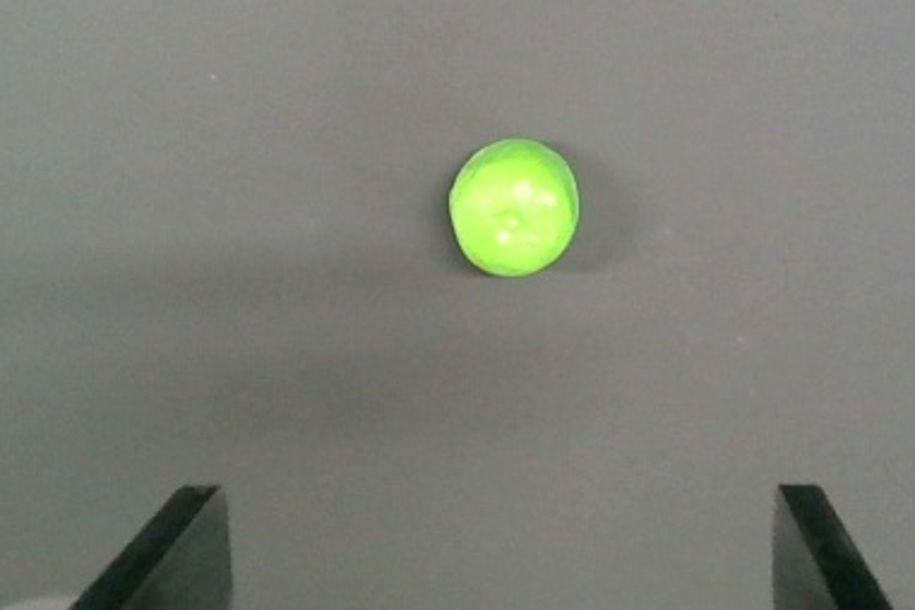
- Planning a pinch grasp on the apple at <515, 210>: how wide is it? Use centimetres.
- 7.5 cm
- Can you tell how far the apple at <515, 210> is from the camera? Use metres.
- 0.513 m
